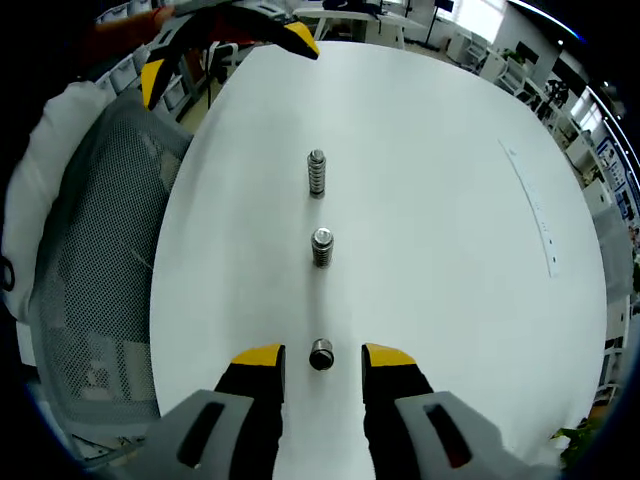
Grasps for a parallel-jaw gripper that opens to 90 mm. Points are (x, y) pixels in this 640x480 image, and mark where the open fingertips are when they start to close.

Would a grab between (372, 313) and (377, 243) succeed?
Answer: No

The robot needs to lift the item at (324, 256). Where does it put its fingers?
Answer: [[299, 251], [344, 252]]

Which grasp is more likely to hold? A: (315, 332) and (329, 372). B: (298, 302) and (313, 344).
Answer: A

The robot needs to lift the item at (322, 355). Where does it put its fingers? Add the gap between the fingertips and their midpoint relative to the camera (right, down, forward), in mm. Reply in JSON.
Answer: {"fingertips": [[296, 352], [346, 352]], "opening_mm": 38, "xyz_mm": [-2, 80, 146]}

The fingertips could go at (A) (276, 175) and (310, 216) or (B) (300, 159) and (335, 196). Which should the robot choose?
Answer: B

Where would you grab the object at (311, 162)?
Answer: [[296, 177], [336, 176]]

